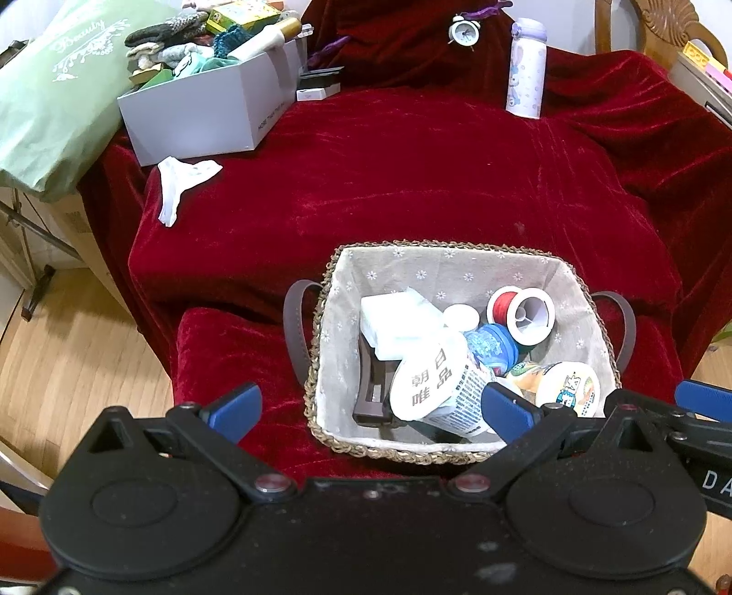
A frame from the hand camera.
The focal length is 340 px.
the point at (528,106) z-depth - 48 cm.
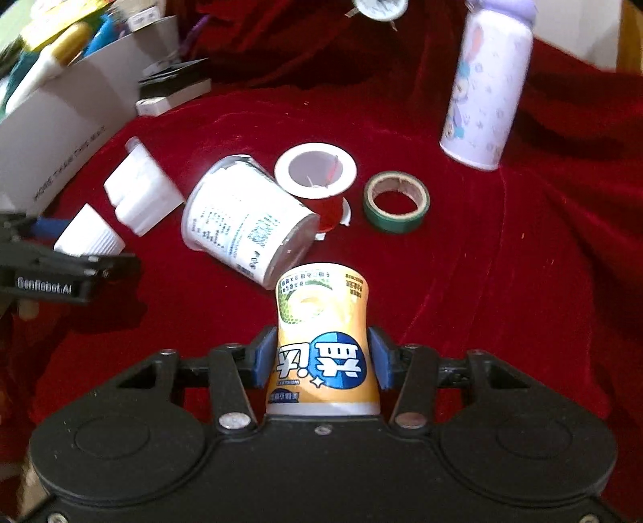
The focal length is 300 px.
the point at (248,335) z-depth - 18 cm.
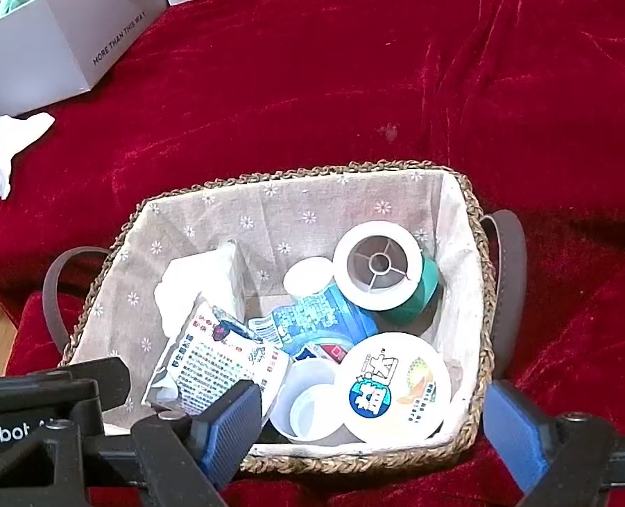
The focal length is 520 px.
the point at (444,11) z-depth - 43 cm.
